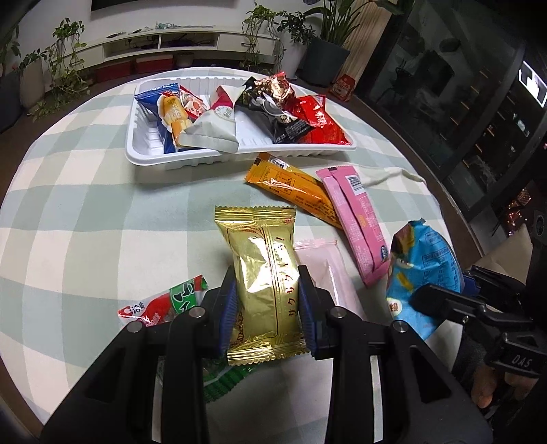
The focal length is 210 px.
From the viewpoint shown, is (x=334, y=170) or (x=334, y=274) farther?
(x=334, y=170)

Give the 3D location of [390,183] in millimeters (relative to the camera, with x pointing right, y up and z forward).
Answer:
(183, 51, 273)

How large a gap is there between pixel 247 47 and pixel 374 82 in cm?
163.0

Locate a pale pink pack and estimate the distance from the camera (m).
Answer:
[328,269], 0.161 m

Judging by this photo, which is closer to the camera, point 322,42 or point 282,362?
point 282,362

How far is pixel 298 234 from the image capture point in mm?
181

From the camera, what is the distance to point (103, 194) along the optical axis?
0.141 m

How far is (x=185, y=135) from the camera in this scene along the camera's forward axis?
16.1 centimetres

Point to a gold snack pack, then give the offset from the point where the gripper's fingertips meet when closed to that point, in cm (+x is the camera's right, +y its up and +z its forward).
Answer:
(261, 274), offset (-0.3, 0.7, -2.8)

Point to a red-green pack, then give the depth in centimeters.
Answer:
[164, 303], 10.8 centimeters

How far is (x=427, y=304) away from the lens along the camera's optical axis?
9.6 centimetres

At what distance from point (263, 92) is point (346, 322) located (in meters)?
0.273

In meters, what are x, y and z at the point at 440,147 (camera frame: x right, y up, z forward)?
(1.845, 0.746, 1.601)

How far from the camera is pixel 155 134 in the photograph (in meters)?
0.201

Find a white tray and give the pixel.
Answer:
[191, 161]

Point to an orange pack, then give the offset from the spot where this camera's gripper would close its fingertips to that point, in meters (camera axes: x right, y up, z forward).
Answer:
[290,189], offset (0.021, 0.060, 0.058)

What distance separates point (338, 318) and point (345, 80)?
225.1cm

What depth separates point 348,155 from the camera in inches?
11.22

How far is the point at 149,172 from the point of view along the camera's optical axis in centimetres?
16.7

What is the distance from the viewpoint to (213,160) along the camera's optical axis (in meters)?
0.187

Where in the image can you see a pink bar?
(356, 219)

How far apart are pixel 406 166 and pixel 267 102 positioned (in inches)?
11.44

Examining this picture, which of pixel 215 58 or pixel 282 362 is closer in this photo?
pixel 282 362
